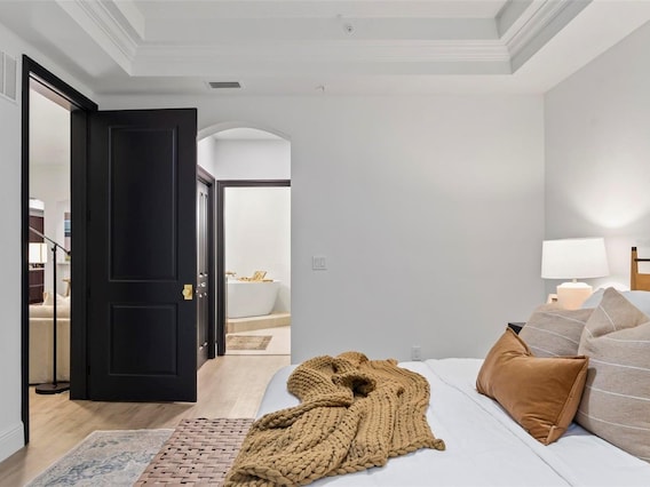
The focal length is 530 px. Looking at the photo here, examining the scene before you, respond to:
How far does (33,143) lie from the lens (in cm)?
664

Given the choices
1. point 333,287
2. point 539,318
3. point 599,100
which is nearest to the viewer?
point 539,318

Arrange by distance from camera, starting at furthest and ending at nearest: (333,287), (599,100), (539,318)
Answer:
(333,287), (599,100), (539,318)

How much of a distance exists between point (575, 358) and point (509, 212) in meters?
2.77

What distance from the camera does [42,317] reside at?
472cm

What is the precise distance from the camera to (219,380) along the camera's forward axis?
195 inches

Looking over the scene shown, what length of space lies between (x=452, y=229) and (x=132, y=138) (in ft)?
8.87

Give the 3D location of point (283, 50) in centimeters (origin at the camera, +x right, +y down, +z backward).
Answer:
(-31, -143, -389)

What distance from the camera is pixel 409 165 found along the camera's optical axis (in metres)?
4.41

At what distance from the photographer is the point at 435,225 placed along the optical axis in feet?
14.5

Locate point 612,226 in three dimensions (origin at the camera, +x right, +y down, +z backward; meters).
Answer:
(1.90, -0.11, -3.52)

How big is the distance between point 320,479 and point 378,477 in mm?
156

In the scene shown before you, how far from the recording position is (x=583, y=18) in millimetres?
3042

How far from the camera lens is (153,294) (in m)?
4.09

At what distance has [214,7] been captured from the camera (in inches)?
144

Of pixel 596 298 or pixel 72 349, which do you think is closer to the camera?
pixel 596 298

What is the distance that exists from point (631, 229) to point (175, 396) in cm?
340

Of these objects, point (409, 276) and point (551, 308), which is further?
point (409, 276)

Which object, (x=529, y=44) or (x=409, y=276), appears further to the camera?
(x=409, y=276)

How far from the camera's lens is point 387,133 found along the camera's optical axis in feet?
14.5

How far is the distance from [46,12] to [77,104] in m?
1.20

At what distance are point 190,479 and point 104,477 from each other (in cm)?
45

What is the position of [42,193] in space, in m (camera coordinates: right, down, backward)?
(-4.43, -0.78, -8.14)
